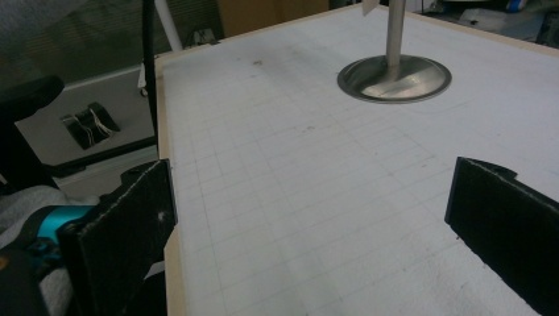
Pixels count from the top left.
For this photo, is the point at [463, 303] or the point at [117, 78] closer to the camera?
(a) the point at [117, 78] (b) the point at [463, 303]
b
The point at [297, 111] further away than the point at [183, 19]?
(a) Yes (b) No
b
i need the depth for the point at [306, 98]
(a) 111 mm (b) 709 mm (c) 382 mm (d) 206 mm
c
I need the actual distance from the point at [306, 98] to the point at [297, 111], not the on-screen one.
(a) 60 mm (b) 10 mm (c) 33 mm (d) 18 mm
c
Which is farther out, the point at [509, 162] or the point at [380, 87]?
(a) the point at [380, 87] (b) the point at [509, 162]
a
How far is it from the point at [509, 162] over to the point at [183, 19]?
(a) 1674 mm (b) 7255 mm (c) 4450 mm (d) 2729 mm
d
